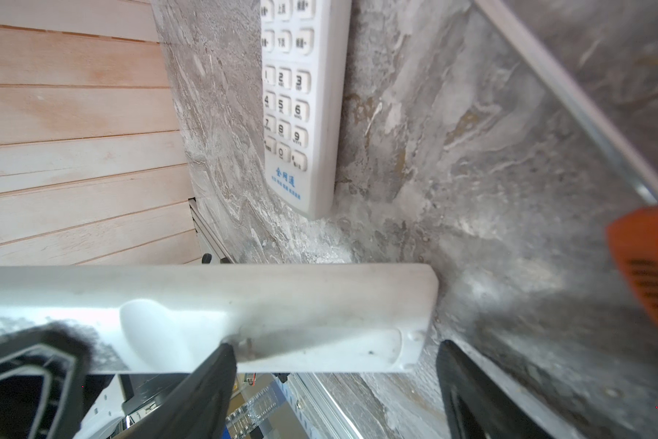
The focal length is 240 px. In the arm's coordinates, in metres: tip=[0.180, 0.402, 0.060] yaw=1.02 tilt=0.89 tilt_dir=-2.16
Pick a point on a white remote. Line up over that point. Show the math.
White remote: at (303, 26)
Spot straight below the gripper: (332, 355)
Offset right in the image ≈ -0.045 m
Offset up in the image ≈ 0.107 m
Image right, in the arm's axes = (cos(yaw), sin(yaw)) = (cos(1.02), sin(1.02)) = (0.523, 0.852)
Image up, in the arm's axes = (-sin(yaw), cos(yaw)) = (-0.852, 0.523)
Move = offset right × image right + offset up × image up = -0.045 × (0.523, 0.852) + 0.107 × (-0.852, 0.523) = (-0.115, 0.018) m
Goal = tip + move = (0.180, 0.402) + (-0.115, 0.018) = (0.065, 0.420) m
Length of the move = √((-0.115)² + 0.018²) = 0.116 m
Lined up already (within 0.02 m)? 0.116 ≥ 0.02, so no
